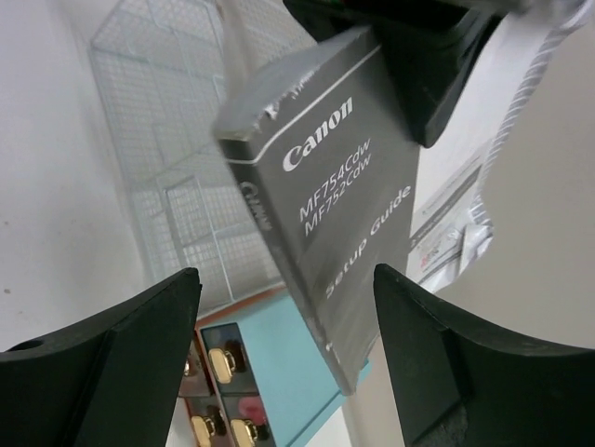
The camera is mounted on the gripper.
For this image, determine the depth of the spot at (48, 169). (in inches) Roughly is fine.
17 inches
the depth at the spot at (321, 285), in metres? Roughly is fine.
0.15 metres
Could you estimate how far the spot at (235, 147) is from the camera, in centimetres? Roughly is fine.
9 centimetres
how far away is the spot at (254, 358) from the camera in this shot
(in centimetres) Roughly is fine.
39 centimetres
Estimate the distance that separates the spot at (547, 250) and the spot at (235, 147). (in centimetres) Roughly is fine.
56 centimetres
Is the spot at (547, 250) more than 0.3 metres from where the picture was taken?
yes
